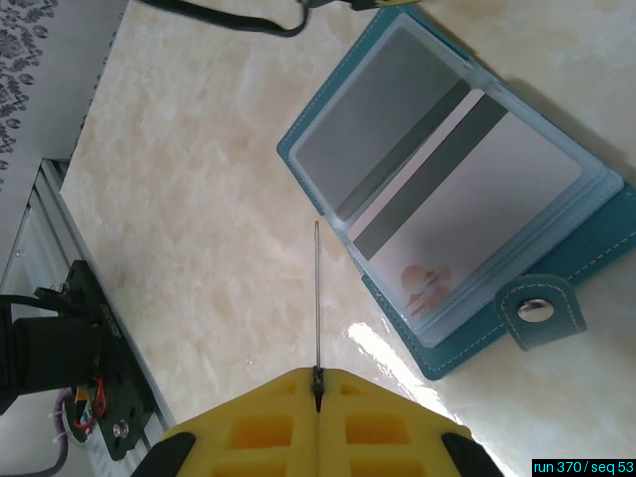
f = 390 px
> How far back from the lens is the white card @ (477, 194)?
0.159 m.
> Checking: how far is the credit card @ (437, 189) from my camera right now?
0.170 m.
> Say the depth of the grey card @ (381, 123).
0.192 m.
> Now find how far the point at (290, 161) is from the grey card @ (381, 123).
0.061 m.
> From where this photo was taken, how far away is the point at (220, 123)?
0.289 m.
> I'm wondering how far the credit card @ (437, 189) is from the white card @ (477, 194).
0.017 m.
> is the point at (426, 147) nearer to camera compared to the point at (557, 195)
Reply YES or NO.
NO.
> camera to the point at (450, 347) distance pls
0.163 m.
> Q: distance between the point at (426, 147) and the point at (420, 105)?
0.021 m.
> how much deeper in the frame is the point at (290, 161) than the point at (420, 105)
0.050 m.
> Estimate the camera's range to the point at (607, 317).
0.137 m.
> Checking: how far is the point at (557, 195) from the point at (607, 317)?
0.047 m.
